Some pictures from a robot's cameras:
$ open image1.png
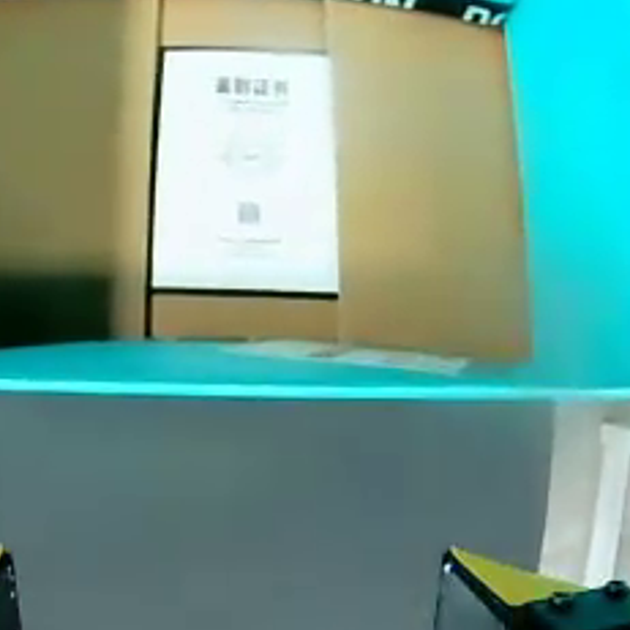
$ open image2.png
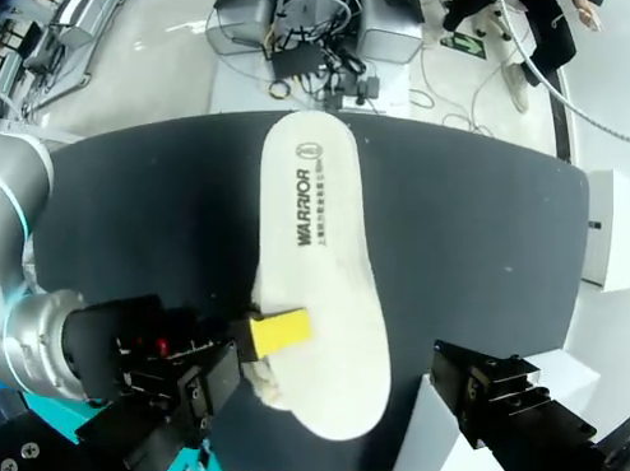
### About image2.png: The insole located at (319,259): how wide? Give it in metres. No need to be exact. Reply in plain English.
The physical width of the insole located at (319,259) comes out to 0.08 m.

